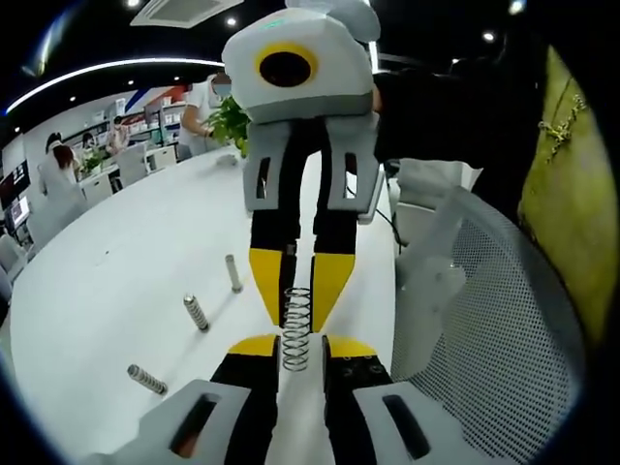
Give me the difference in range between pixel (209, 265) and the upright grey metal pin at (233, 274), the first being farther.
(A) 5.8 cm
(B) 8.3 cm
A
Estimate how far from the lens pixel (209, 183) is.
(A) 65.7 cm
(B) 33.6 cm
A
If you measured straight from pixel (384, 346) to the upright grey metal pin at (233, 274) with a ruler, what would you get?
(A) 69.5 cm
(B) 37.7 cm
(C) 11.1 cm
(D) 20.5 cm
D
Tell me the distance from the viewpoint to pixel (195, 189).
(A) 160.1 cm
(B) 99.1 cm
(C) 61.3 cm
C
